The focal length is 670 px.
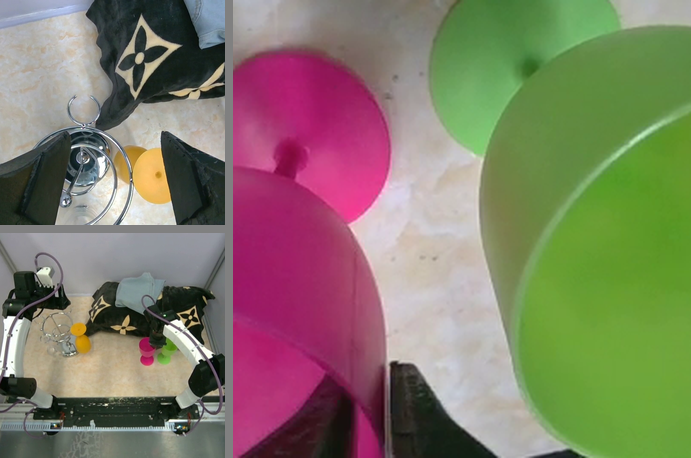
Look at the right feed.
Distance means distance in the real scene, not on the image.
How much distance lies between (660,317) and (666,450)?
0.044 metres

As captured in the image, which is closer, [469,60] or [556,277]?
[556,277]

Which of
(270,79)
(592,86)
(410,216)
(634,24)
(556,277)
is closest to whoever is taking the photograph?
(592,86)

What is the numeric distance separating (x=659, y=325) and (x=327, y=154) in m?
0.142

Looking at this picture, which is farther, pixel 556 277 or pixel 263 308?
pixel 556 277

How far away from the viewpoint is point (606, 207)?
20.7 centimetres

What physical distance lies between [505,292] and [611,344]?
0.191 feet

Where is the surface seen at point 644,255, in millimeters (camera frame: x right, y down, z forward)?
(50, 8, 193)

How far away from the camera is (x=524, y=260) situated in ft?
0.367

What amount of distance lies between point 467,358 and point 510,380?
28 mm

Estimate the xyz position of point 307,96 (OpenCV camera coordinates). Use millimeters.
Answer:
(-58, -49, 249)

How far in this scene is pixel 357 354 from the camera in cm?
12.3

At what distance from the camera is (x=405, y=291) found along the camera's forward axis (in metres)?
0.306

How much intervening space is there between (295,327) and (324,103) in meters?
0.158

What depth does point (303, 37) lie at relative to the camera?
24.8cm

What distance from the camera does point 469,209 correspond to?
0.292 meters

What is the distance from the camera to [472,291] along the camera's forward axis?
31.2 cm

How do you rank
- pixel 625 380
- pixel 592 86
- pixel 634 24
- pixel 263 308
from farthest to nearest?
1. pixel 634 24
2. pixel 625 380
3. pixel 592 86
4. pixel 263 308

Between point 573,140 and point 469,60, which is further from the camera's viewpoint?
point 469,60

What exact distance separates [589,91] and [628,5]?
0.153 meters

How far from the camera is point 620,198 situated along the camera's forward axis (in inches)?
8.14

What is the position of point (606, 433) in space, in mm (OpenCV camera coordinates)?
(30, 42, 138)

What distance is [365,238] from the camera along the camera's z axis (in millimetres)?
290
